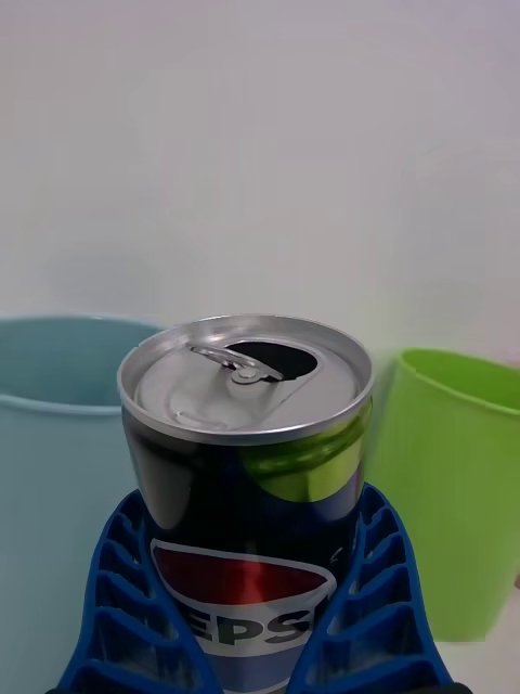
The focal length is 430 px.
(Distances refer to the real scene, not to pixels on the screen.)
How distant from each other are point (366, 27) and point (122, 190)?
0.229m

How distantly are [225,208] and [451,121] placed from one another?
211mm

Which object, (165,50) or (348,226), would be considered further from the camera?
(348,226)

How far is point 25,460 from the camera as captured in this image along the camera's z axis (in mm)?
206

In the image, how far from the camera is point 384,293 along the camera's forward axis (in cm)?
40.0

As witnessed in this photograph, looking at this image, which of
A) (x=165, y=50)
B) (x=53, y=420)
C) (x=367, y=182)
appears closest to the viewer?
(x=53, y=420)

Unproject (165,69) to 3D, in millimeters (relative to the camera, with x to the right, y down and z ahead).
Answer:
(-68, -203, 307)

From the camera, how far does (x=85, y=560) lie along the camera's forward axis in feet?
0.749

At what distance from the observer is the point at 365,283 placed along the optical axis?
0.393 metres

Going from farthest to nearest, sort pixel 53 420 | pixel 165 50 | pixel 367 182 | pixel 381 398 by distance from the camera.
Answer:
pixel 381 398, pixel 367 182, pixel 165 50, pixel 53 420

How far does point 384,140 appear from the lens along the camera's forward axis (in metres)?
0.357

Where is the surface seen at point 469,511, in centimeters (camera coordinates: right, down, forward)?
(16.7, 12.8, 33.4)

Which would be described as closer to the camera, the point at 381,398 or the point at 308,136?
the point at 308,136

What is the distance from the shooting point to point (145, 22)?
0.298 metres

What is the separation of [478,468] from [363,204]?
23.5cm

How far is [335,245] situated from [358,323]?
78mm

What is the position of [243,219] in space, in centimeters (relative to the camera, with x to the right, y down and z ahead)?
(-1.2, -10.6, 34.9)

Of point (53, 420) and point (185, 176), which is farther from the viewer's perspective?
point (185, 176)

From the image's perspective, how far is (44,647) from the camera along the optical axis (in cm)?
24.3

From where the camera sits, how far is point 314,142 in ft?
1.130

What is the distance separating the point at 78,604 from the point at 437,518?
0.271 meters

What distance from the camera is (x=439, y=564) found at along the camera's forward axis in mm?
353

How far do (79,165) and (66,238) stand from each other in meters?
0.054
